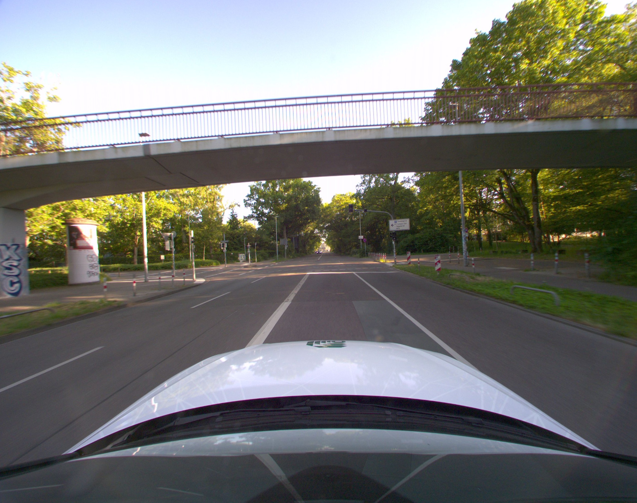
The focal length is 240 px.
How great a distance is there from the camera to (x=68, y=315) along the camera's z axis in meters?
6.94

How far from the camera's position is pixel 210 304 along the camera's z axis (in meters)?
7.74

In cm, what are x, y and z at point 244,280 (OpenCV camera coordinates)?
(-496, 188, 1498)

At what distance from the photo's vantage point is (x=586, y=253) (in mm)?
9309

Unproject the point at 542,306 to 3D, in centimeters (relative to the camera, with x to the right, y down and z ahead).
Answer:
(532, 136, 578)

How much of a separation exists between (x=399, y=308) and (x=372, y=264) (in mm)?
18308

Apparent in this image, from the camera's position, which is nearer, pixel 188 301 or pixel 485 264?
pixel 188 301

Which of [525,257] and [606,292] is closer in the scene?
[606,292]

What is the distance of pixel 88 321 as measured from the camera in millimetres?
6865

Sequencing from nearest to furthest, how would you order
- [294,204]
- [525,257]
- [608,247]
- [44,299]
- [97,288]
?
[608,247] < [44,299] < [97,288] < [525,257] < [294,204]

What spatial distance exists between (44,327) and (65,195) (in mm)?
7309

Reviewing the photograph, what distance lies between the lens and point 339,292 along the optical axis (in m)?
8.49

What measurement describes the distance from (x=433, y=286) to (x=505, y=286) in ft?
7.70

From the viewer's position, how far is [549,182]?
845 inches

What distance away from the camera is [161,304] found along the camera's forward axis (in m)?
8.67

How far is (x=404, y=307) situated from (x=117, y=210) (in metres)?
42.6

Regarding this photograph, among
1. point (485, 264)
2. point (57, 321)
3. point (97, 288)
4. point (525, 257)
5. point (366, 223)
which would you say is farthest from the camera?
point (366, 223)

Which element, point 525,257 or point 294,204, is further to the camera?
point 294,204

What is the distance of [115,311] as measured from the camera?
8.02 meters

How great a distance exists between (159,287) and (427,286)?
13.2m

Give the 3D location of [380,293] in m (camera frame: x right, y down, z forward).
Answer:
(1.97, 1.47, 8.24)

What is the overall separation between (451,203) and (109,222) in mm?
44271

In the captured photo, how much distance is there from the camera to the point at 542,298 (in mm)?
6314
